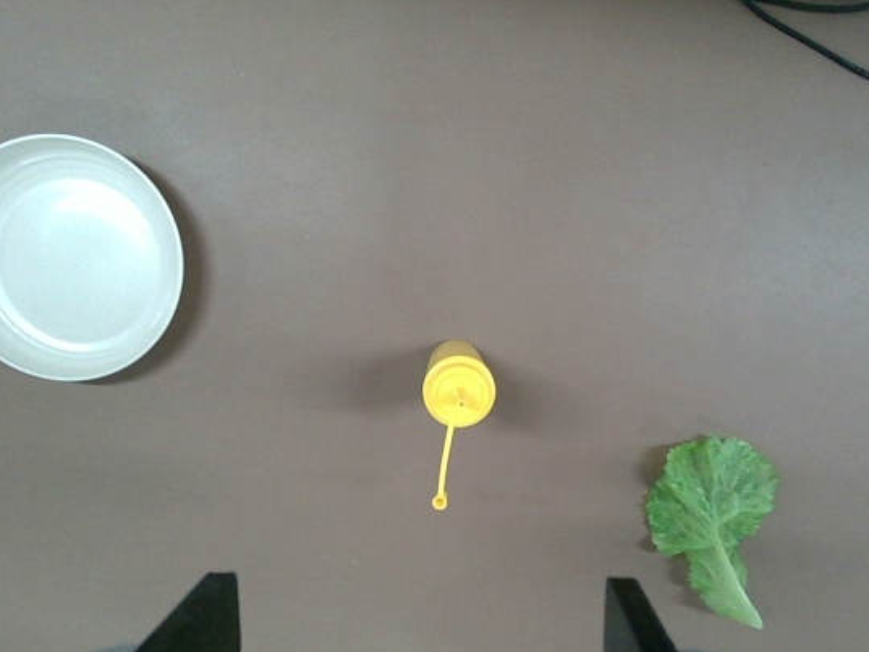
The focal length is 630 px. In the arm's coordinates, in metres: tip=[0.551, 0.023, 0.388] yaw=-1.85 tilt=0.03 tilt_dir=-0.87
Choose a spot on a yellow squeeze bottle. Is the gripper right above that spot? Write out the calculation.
Yellow squeeze bottle: at (458, 392)
Where the gripper would land: (442, 421)
Gap right in the image ≈ 0.010 m
Gap up in the image ≈ 0.020 m
Image right, in the arm's axes = (cos(yaw), sin(yaw)) = (cos(-1.85), sin(-1.85)) = (-0.276, -0.961)
Image up, in the arm's axes = (-sin(yaw), cos(yaw)) = (0.961, -0.276)
Move = gap right × image right + gap up × image up = 0.010 × (-0.276, -0.961) + 0.020 × (0.961, -0.276) = (0.016, -0.015) m
Target = tip + move = (0.551, 0.023) + (0.016, -0.015) = (0.567, 0.008) m
Length of the move = √(0.016² + (-0.015)²) = 0.022 m
Lined up (within 0.02 m)? 0.022 ≥ 0.02, so no
